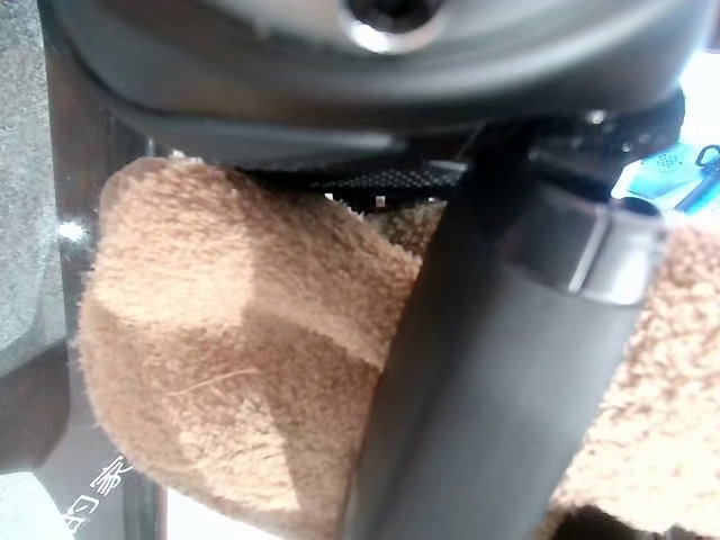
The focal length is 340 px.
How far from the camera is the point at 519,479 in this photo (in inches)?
2.48

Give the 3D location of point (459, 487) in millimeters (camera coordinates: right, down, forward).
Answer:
(16, 38, 65)

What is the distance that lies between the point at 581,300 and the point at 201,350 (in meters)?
0.078

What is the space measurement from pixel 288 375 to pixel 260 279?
0.023 m

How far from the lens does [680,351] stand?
6.6 cm

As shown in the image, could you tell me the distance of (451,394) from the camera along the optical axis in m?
0.064

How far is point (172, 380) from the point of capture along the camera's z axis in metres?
0.080

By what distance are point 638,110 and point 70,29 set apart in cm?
7.9

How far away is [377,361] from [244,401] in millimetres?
32

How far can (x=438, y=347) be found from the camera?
0.211 ft

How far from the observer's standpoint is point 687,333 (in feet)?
0.217

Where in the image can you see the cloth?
(213, 383)

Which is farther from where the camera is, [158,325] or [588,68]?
[158,325]

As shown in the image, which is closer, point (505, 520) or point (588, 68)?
point (588, 68)

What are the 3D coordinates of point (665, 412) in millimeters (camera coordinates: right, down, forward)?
(57, 25, 68)

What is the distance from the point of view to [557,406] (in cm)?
6.0

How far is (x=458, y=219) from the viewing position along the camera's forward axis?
6.1 cm
